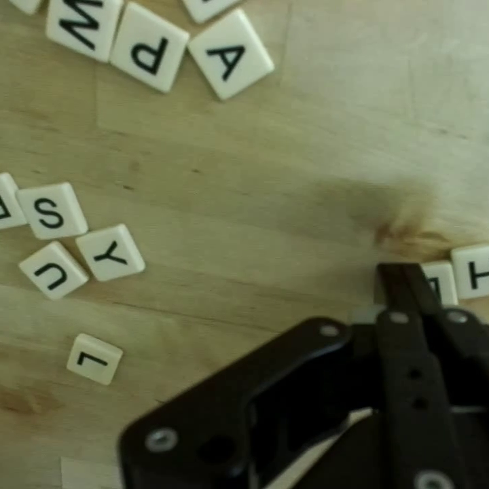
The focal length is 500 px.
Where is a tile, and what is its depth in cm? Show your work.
Position in the image: (231, 53)
Endpoints: (202, 73), (258, 37)
Span in pixels = sqrt((258 - 202)^2 + (73 - 37)^2) = 67 px
Actual span: about 1.9 cm
Distance = focal length * actual span / span in pixels = 500 * 1.9 / 67 = 14.2 cm
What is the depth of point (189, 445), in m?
0.085
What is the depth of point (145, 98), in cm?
15.4
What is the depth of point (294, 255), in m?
0.175
